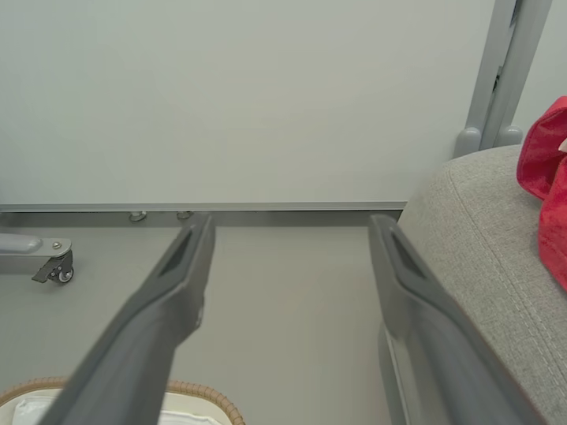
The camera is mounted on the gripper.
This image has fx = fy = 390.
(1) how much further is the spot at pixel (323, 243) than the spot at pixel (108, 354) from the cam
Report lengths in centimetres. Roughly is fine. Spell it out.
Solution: Seventy-three centimetres.
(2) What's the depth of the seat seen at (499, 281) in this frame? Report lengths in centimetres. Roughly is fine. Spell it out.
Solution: Twenty-nine centimetres.
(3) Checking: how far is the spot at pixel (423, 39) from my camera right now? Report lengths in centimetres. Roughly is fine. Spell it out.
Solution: Fifty-eight centimetres.
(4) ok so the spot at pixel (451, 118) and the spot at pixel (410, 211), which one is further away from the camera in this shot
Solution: The spot at pixel (451, 118).
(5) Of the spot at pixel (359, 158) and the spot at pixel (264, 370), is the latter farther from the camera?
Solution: Nope.
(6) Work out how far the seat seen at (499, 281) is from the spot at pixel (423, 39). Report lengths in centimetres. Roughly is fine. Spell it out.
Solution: Forty-four centimetres.
